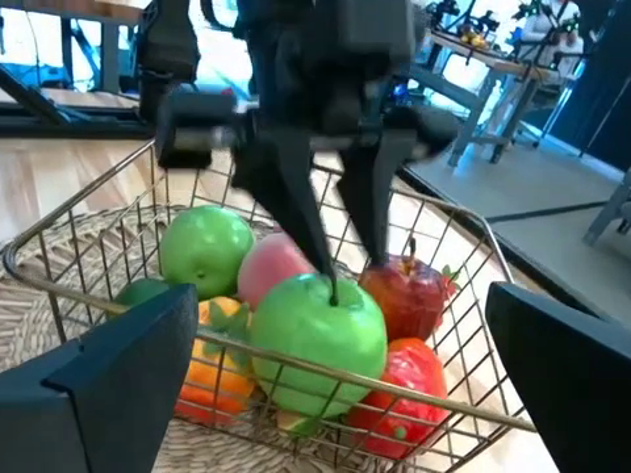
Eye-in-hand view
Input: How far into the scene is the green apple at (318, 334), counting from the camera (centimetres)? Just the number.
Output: 20.7
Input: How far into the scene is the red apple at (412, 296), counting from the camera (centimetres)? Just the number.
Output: 33.2
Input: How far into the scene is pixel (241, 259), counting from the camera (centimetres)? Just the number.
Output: 33.1
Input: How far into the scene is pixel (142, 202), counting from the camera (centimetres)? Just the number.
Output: 49.7
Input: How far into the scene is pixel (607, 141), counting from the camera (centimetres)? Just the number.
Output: 419.6
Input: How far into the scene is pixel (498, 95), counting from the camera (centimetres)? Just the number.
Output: 377.1
